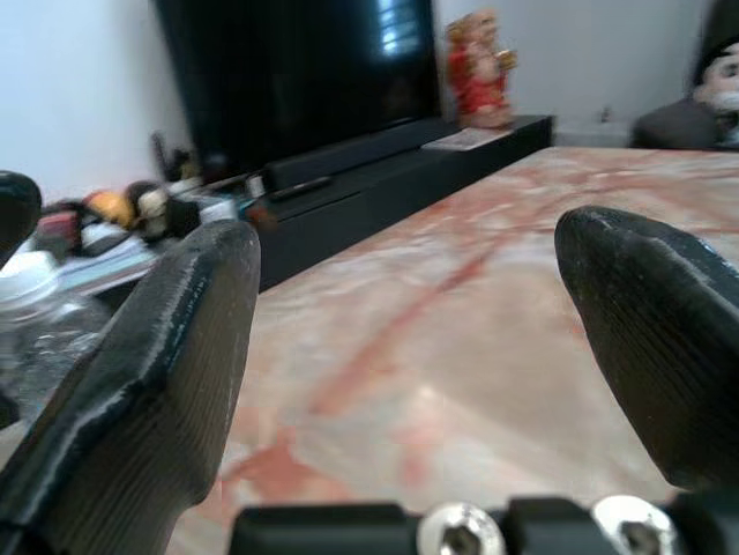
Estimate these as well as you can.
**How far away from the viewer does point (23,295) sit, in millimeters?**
Approx. 209 millimeters

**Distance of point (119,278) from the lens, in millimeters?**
Approx. 922 millimeters

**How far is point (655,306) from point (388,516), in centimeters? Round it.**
Approx. 5 centimeters

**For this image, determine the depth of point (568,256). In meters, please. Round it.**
Approx. 0.10 meters

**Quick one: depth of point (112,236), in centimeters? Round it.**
Approx. 100 centimeters

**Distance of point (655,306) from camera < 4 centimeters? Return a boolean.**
False

